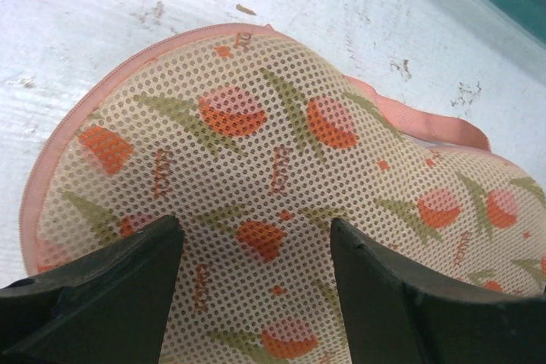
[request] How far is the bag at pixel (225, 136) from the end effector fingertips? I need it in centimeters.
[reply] 4.1 cm
